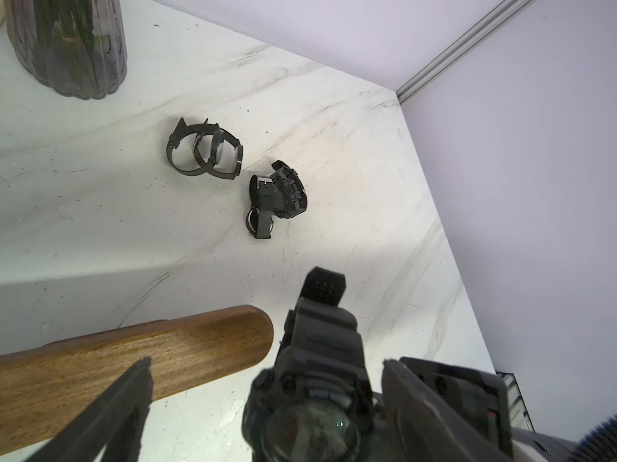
How far ahead of your fingertips is the long brown wooden stand seen at (106, 359), counting only the way the gripper faces? I need it in mm.
Answer: 56mm
Sideways adjustment for the long brown wooden stand seen at (106, 359)? I need it in mm.
Answer: Left 110mm
